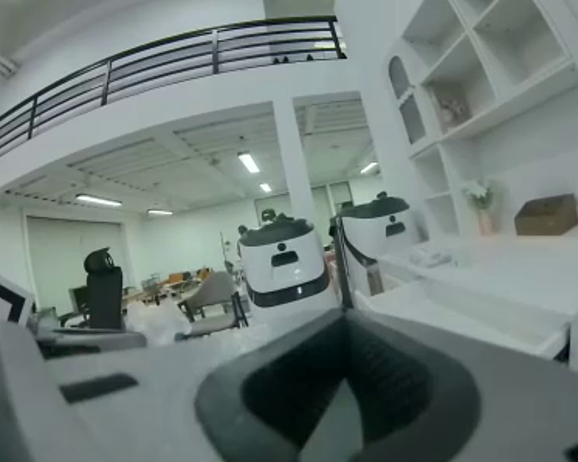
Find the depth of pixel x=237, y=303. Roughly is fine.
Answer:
192 centimeters
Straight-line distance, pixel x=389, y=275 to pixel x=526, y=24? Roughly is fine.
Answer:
126 centimeters
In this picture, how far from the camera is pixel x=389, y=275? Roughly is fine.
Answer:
106 centimeters
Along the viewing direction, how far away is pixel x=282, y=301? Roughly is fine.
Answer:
145 centimeters
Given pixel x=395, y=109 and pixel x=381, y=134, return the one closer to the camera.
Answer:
pixel x=395, y=109
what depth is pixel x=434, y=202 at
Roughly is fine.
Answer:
115 centimeters
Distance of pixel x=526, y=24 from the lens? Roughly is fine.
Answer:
37 centimeters
